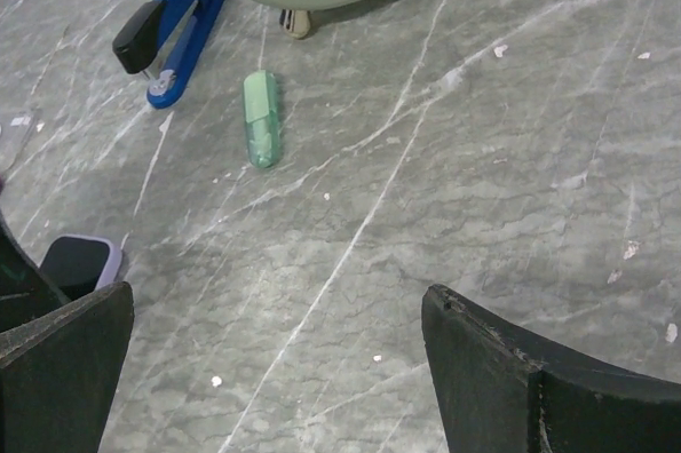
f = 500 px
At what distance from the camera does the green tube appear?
~36.4 cm
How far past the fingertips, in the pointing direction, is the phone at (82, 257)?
~14.3 cm
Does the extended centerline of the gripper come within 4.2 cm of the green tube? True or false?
false
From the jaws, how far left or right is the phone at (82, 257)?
15.5 cm to the left
